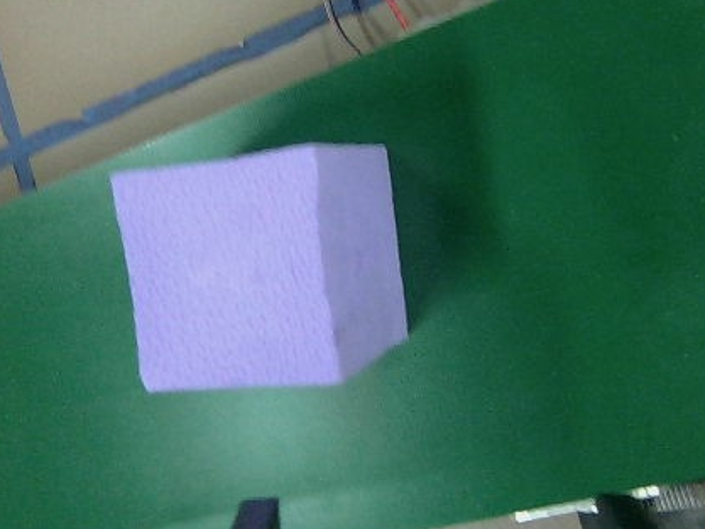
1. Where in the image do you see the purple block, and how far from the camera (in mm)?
<257, 288>, 213 mm
